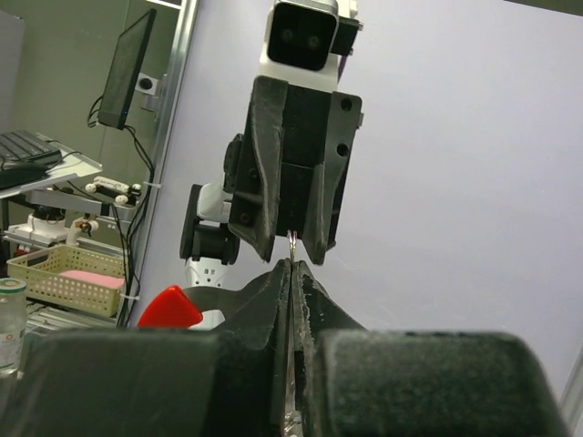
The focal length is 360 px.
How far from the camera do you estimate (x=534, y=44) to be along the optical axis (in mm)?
710

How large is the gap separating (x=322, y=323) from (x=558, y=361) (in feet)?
3.138

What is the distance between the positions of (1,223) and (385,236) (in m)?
2.154

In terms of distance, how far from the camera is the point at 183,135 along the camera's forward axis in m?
0.761

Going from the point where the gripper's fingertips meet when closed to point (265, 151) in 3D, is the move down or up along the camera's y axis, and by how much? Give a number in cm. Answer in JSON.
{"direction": "up", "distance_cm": 6.0}

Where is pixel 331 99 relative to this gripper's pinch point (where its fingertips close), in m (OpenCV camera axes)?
(0.024, -0.097, 0.077)

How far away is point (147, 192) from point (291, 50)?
0.612m

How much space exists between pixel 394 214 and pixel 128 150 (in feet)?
6.538

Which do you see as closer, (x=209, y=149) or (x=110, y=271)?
(x=209, y=149)

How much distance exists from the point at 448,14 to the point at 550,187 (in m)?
0.416

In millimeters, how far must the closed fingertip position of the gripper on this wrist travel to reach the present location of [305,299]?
50

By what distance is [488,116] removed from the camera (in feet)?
2.404

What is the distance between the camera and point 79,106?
223.2cm

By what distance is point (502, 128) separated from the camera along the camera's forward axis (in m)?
0.734

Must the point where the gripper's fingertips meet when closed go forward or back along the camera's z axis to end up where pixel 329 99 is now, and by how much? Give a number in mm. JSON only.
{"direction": "forward", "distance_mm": 82}

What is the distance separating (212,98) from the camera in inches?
29.44

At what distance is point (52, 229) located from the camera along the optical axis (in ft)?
4.037

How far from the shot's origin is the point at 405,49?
72.6 cm

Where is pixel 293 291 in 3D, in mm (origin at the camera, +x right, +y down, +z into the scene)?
(0, 21, 109)

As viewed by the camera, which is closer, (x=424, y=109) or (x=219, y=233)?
(x=219, y=233)

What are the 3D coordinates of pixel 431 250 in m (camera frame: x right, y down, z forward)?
(0.297, 0.061, 0.773)

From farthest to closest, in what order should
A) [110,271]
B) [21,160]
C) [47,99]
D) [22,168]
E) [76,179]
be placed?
[47,99] > [76,179] > [110,271] > [21,160] > [22,168]

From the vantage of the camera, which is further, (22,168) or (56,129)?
(56,129)

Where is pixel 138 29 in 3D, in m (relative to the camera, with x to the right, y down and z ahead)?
(-0.285, -0.351, 0.641)

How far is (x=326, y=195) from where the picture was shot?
0.650 feet

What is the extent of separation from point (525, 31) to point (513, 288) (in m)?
0.532

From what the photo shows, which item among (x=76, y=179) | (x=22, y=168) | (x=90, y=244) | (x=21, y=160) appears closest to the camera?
(x=22, y=168)
